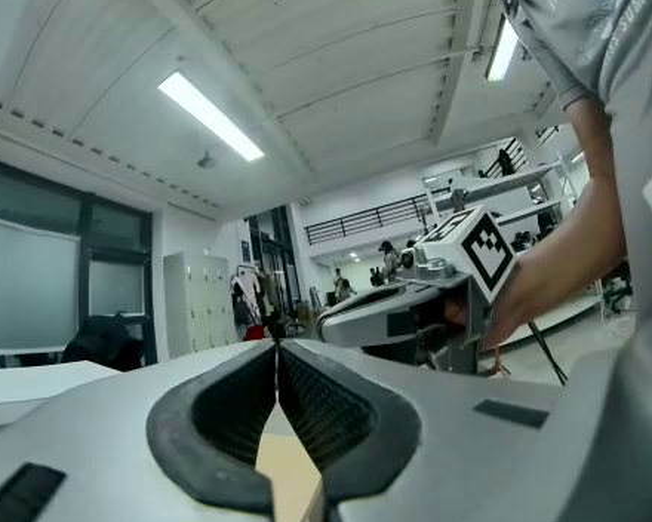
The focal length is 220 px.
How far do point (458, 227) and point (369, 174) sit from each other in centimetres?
335.7

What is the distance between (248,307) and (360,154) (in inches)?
122.46

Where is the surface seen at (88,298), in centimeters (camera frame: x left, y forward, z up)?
(253.2, 161.8, -52.4)

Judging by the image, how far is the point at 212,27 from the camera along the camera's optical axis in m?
0.91

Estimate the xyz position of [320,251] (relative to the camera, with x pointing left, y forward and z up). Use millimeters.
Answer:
(118, 5459, 229)

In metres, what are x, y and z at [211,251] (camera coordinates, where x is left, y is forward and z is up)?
(1.957, 3.515, 0.133)

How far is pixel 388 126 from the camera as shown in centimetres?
261.2

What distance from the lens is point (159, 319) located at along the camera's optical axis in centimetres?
237.9

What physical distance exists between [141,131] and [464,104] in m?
3.82

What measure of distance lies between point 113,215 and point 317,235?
14.141ft

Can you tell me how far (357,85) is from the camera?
1828mm

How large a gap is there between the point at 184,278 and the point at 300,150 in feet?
7.19

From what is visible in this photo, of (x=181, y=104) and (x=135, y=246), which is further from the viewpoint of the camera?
(x=135, y=246)

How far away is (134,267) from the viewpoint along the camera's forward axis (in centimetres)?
230.9

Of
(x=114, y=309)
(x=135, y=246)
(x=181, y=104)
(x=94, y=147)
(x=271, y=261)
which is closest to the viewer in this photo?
(x=181, y=104)

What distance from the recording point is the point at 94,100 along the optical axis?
3.138ft

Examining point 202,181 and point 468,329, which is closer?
point 468,329

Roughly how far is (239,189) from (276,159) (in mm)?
958

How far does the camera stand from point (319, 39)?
125.9 centimetres

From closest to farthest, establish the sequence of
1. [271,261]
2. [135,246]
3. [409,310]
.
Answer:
1. [409,310]
2. [135,246]
3. [271,261]

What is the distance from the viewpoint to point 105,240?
197.5 cm

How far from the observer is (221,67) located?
3.611ft

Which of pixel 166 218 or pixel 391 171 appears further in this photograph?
pixel 391 171
